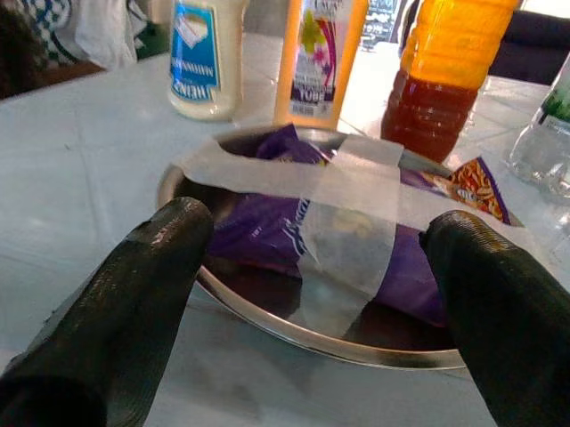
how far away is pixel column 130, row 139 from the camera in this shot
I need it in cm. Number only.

24.5

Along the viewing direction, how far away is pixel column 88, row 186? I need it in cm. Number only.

19.1

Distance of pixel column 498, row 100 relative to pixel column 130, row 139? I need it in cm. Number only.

52.1

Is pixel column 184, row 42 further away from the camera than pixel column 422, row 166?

yes

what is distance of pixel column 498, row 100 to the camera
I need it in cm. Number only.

53.1

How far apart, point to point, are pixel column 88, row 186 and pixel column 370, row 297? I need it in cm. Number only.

15.5

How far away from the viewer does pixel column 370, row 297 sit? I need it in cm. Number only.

13.0

